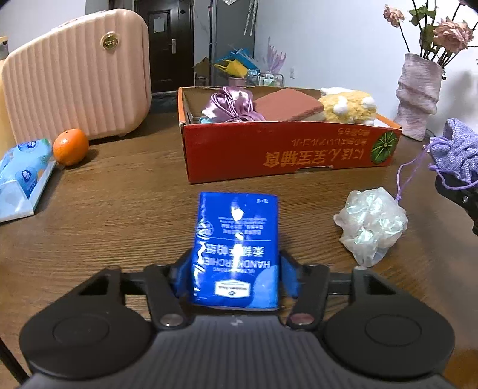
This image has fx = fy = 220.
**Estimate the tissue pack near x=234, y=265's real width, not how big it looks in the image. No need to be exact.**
2 inches

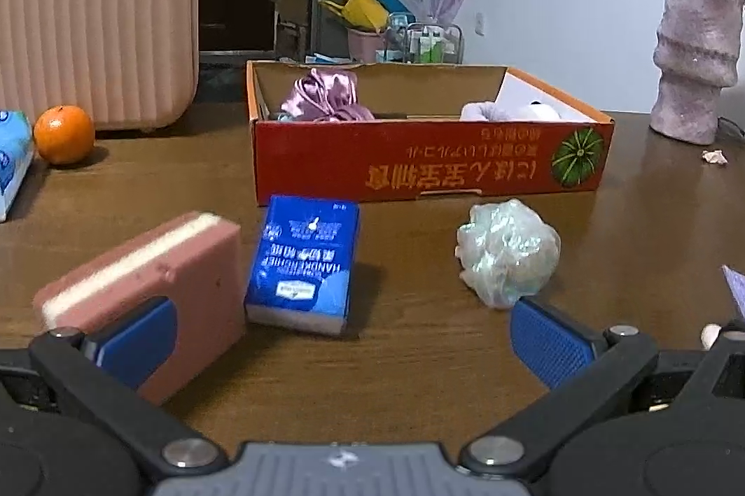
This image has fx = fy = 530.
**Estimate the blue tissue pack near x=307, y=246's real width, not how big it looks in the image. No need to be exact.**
2 inches

